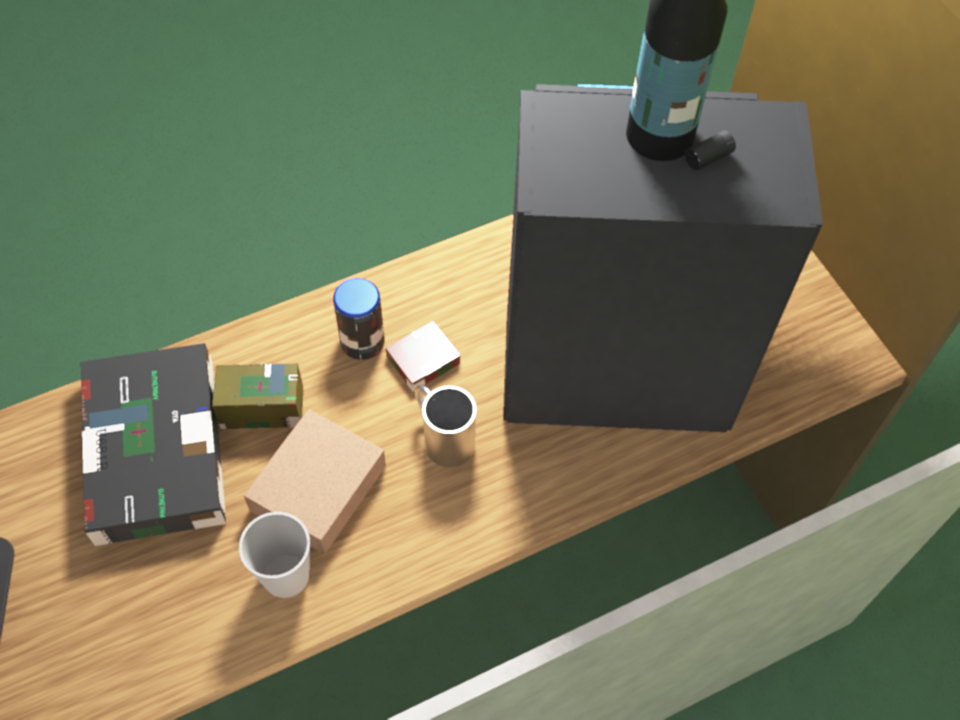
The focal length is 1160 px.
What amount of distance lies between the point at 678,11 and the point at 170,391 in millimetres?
877

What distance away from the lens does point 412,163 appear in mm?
2779

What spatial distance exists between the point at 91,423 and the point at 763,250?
915mm

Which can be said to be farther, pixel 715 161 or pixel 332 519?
pixel 332 519

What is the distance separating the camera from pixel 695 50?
3.713ft

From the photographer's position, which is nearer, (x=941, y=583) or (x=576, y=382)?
(x=576, y=382)

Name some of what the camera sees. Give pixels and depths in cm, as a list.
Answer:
- mug (448, 416): 162.4 cm
- cup (277, 553): 152.9 cm

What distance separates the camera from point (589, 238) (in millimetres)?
1264

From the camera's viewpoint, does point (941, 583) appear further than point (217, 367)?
Yes

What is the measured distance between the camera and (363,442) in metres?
1.572

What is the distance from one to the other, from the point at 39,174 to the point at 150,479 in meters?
1.477

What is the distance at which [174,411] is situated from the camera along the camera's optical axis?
158.8 cm

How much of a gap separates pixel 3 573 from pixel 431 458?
0.579m

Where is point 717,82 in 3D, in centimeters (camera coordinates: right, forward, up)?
(59.9, 292.7, 69.9)

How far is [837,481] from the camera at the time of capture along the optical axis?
2.014 metres

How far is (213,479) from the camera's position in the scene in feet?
5.044

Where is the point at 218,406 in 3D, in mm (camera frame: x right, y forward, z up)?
(-355, 1576, -63)

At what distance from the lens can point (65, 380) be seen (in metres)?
2.464
